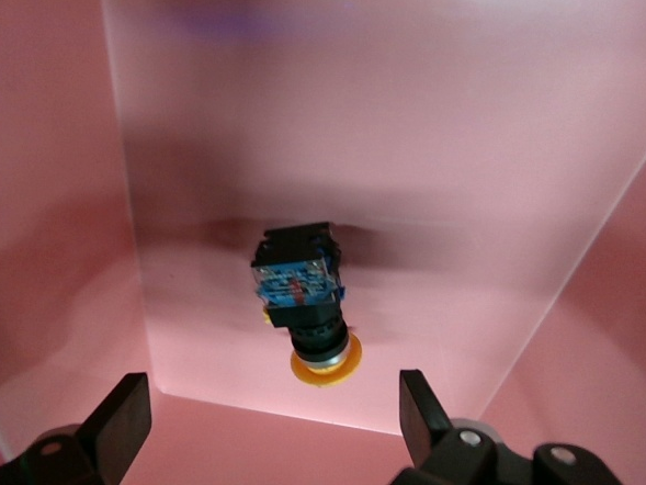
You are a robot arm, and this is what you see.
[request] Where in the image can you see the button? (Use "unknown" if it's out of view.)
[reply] (303, 301)
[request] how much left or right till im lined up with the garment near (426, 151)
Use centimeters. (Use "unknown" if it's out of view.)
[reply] unknown
